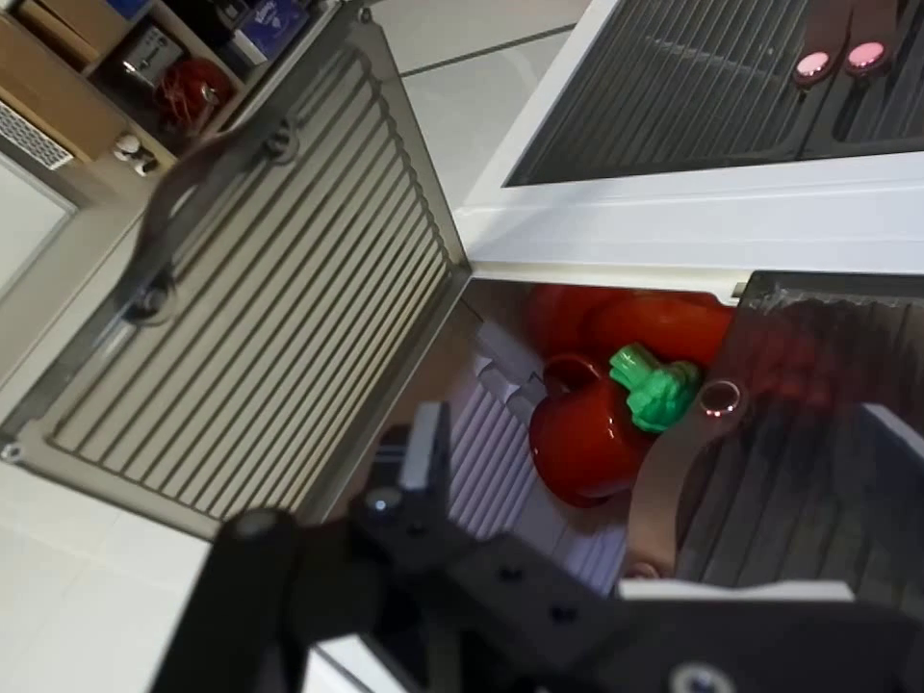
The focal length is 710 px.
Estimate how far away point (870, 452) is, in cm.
14.7
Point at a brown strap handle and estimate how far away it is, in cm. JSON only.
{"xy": [660, 495], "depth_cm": 25.6}
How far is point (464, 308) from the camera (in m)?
0.48
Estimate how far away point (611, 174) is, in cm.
40.0
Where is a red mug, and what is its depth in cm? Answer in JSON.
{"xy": [587, 443], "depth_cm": 50.0}
